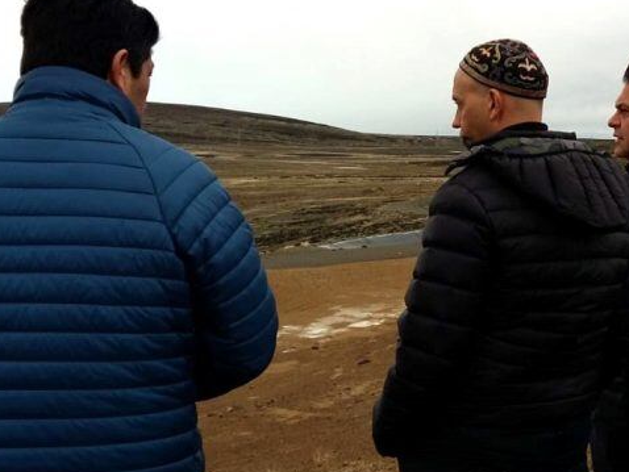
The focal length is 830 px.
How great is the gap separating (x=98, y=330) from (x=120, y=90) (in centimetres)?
54

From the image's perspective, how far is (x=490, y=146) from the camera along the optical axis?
2.08 m

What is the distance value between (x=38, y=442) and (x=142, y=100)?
784 mm

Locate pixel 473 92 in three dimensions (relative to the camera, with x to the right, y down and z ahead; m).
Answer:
(0.44, -0.40, 2.26)

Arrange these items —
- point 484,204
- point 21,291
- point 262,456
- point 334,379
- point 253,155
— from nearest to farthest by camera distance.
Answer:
point 21,291 → point 484,204 → point 262,456 → point 334,379 → point 253,155

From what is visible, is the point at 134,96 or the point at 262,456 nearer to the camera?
the point at 134,96

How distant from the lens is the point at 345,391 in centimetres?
769

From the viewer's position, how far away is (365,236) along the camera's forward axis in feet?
67.1

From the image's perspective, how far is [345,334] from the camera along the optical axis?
10.2 meters

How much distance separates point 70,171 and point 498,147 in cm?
104

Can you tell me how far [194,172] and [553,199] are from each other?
897 mm

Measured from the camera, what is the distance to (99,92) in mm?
1787

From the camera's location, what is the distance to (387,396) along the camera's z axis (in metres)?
2.21

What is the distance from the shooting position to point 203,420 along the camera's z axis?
7.27 meters

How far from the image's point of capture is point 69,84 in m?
1.77

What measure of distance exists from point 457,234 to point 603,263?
0.43 m

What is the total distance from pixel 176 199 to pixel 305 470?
4495 millimetres

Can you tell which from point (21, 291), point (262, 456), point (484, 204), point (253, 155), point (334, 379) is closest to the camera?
point (21, 291)

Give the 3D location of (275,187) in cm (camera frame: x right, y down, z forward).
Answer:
(-158, -201, 3442)

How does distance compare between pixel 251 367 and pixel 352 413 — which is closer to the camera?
pixel 251 367

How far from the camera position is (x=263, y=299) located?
6.10 ft

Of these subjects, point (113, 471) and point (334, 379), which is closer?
point (113, 471)

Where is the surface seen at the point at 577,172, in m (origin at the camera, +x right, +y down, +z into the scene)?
(0.69, -0.17, 2.13)
